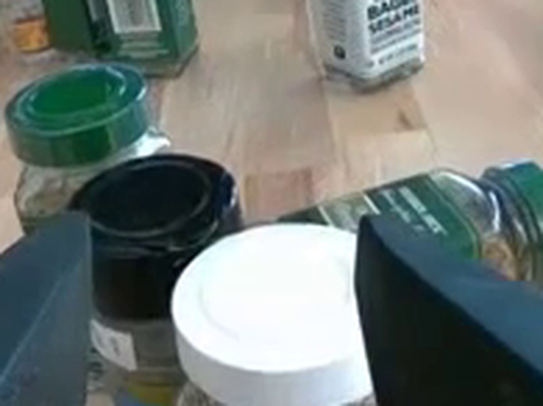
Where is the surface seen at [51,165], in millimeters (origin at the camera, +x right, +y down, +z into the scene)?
(-65, -11, 262)

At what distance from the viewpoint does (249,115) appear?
0.469m

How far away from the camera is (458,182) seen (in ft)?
1.066

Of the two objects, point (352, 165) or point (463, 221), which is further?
point (352, 165)

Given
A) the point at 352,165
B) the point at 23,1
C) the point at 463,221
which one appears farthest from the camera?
the point at 23,1

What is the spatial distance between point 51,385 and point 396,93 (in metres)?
0.403

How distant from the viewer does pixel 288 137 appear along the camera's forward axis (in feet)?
1.461

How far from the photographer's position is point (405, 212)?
31.2 cm

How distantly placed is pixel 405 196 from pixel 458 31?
0.227m

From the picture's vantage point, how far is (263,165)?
42.7cm

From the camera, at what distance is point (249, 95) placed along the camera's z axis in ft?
1.595

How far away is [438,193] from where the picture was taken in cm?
31.9

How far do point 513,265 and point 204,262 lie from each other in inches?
5.67

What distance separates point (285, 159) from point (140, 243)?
22.4 centimetres

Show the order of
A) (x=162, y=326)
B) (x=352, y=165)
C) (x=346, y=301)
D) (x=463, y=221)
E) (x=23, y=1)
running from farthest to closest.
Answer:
(x=23, y=1), (x=352, y=165), (x=463, y=221), (x=162, y=326), (x=346, y=301)

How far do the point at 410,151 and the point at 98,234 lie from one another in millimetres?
235

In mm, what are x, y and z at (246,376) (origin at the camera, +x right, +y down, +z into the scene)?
(-5, 31, 169)

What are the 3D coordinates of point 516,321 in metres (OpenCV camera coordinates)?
(0.020, 0.010, 0.081)

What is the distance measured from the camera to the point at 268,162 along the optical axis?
1.405 feet

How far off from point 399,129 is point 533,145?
2.38 inches

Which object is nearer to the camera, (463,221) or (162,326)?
(162,326)

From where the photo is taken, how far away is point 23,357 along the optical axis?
0.071 meters
